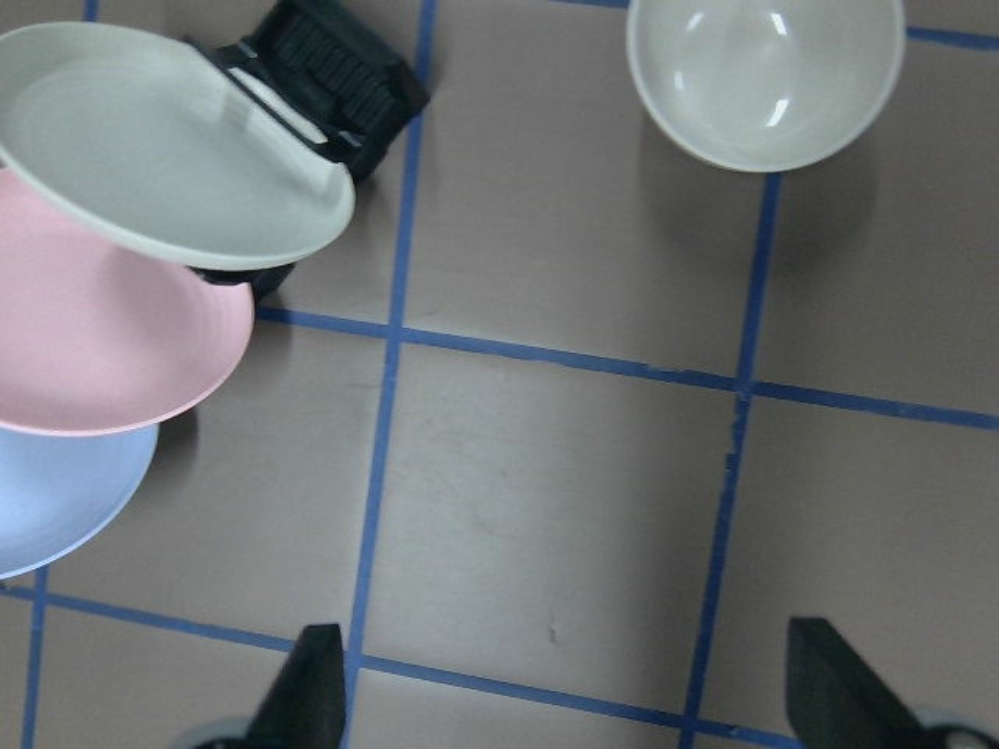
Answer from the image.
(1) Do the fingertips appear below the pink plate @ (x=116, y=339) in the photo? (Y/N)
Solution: Y
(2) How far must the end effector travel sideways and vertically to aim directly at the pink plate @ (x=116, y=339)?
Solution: Left 25.7cm, up 4.8cm
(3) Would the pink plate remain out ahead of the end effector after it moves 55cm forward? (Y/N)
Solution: N
